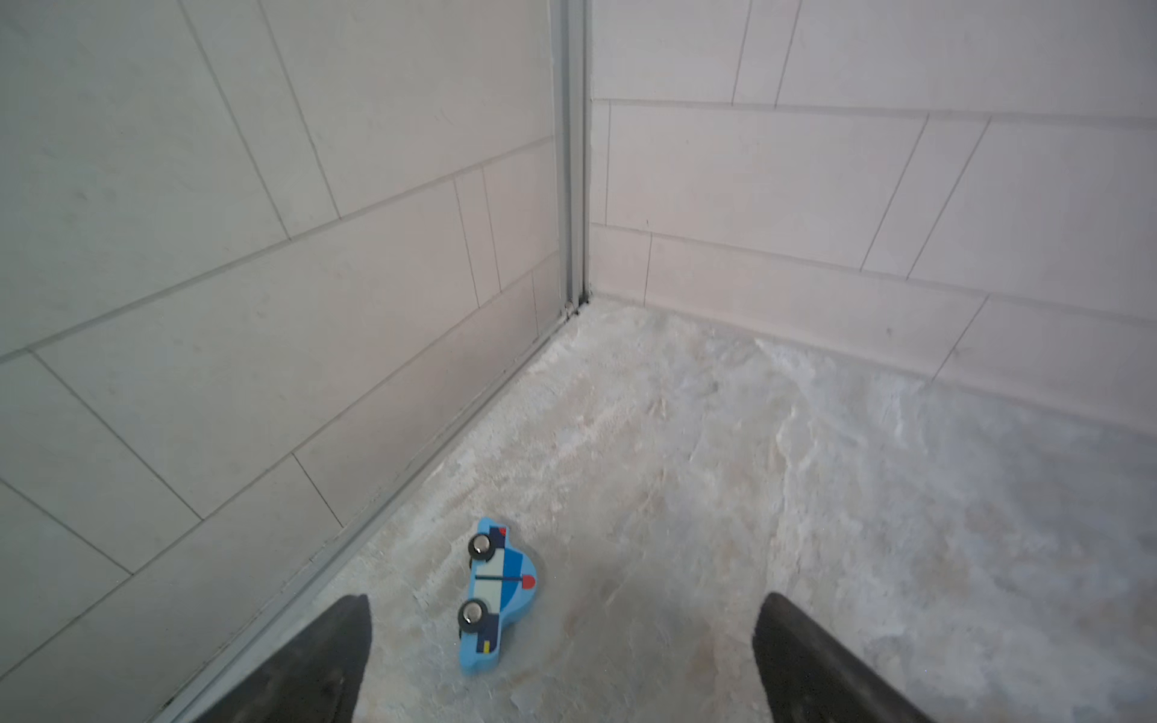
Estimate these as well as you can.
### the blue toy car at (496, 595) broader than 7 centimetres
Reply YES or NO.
NO

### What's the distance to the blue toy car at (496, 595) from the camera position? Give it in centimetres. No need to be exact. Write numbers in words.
twenty-three centimetres

